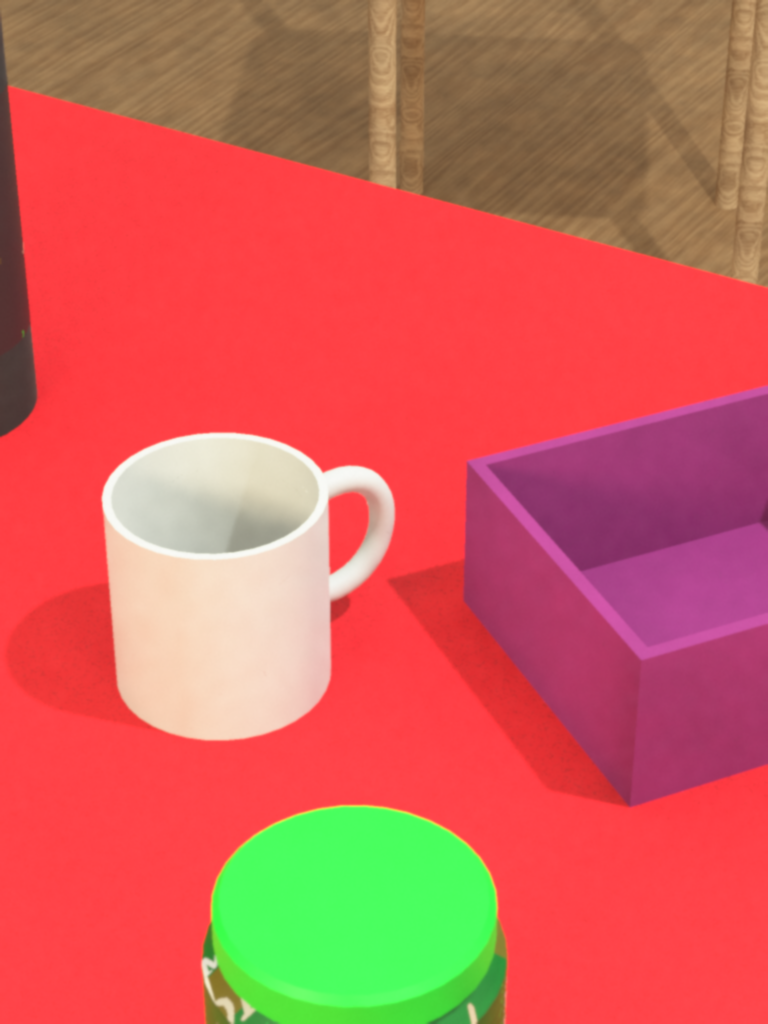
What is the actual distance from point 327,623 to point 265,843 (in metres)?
0.262

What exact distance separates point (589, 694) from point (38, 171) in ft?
1.787

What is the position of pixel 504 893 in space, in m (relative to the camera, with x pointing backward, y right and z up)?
(-0.815, 0.041, -0.131)

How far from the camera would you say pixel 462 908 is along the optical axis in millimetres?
616

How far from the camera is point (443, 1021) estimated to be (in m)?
0.605

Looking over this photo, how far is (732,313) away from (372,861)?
0.573 meters

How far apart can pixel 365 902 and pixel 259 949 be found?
32mm

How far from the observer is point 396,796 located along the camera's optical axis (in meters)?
0.856

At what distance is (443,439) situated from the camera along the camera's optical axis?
105.2cm

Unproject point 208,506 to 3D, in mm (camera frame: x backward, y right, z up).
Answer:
(-918, -68, 2)

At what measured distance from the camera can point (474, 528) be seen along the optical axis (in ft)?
3.034

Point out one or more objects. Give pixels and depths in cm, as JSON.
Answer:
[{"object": "mug", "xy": [229, 609], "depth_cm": 84.9}]

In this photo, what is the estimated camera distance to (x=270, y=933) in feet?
1.997

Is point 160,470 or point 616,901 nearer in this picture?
point 616,901

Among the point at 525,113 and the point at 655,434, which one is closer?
the point at 655,434

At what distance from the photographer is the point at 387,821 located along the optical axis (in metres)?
0.644

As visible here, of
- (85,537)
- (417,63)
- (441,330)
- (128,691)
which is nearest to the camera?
(128,691)

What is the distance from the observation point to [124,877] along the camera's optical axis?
822 millimetres
